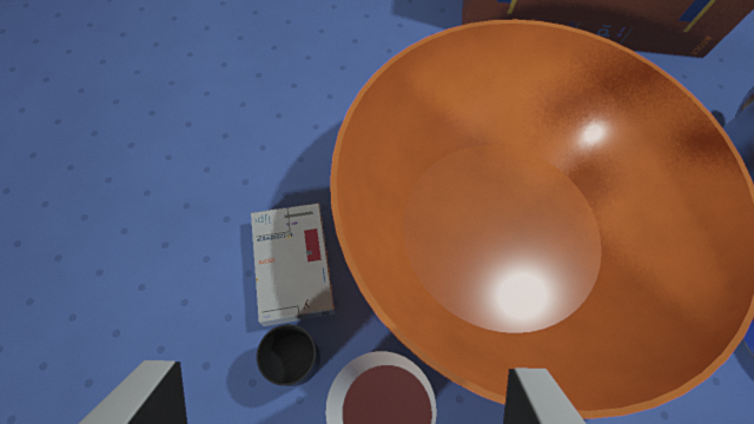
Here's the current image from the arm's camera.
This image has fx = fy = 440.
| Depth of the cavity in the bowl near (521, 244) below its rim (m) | 0.075 |
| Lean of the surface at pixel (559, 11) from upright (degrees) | 0 |
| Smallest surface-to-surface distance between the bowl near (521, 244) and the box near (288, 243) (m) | 0.030 |
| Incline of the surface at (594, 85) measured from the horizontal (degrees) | 68 |
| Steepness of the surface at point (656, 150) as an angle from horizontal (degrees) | 62 |
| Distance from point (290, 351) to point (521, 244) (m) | 0.166 |
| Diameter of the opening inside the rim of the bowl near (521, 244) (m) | 0.221 |
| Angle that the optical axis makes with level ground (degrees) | 67 |
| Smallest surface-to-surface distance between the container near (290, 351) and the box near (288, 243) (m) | 0.007 |
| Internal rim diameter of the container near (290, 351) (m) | 0.029 |
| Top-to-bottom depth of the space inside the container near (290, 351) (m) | 0.033 |
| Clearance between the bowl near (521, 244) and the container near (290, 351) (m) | 0.041 |
